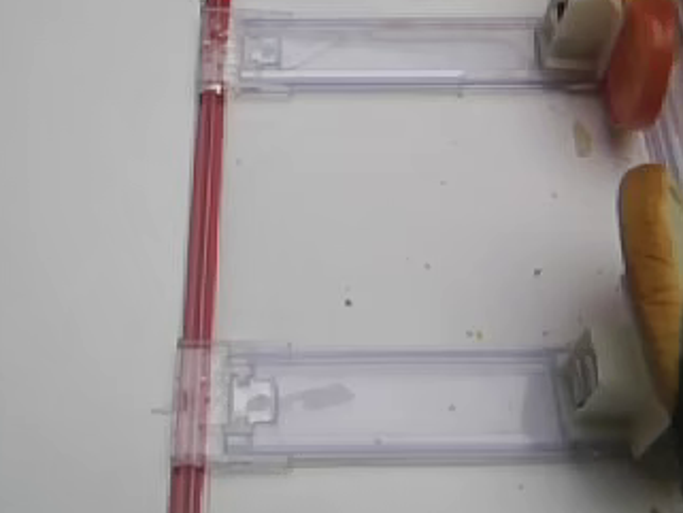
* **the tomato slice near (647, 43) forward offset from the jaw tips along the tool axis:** 23 cm
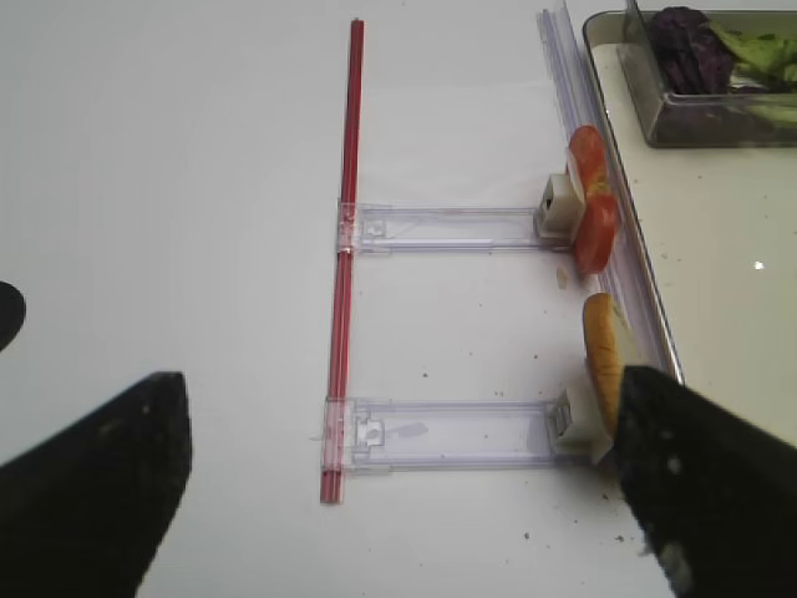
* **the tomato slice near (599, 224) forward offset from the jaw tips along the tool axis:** 23 cm
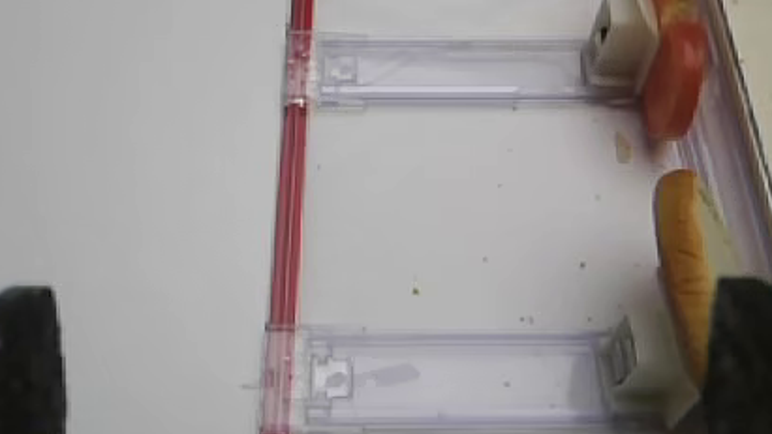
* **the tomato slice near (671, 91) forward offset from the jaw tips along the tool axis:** 23 cm
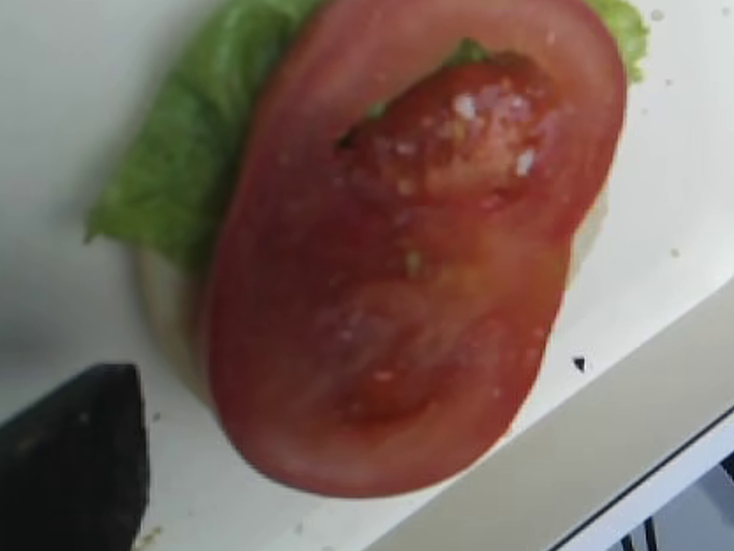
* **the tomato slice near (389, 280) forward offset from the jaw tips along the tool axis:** 2 cm
